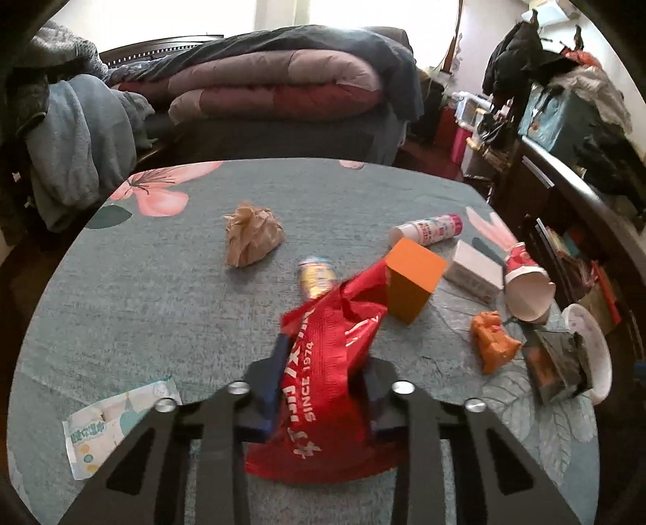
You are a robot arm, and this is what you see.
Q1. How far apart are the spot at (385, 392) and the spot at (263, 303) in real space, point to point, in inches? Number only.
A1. 3.9

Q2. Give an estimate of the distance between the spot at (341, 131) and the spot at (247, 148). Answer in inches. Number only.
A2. 8.9

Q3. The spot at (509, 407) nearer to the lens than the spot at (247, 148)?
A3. Yes

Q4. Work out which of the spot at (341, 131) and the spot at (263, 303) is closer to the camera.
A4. spot at (263, 303)

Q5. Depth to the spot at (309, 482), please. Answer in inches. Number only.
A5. 3.1

